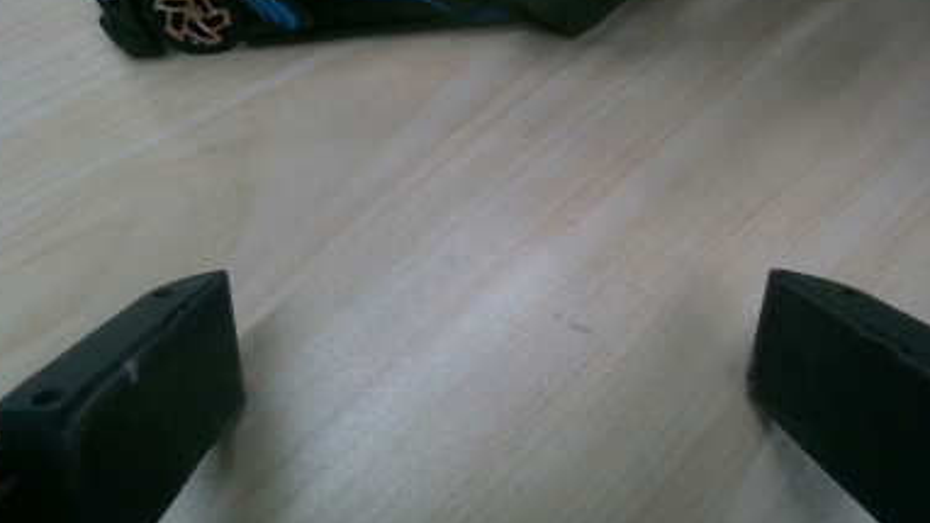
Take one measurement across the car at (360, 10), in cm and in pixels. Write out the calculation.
Physical span ≈ 12.4 cm
Opposite edges: (101, 10), (614, 10)
Apparent span = 614 - 101 = 513 px
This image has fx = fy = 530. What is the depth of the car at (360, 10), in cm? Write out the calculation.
Distance = focal length × physical span / apparent span = 530 × 12.4 / 513 = 12.8 cm
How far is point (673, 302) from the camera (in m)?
0.10
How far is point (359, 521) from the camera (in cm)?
8.7
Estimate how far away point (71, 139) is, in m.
0.12
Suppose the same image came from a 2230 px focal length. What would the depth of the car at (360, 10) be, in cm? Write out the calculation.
Distance = focal length × physical span / apparent span = 2230 × 12.4 / 513 = 53.9 cm
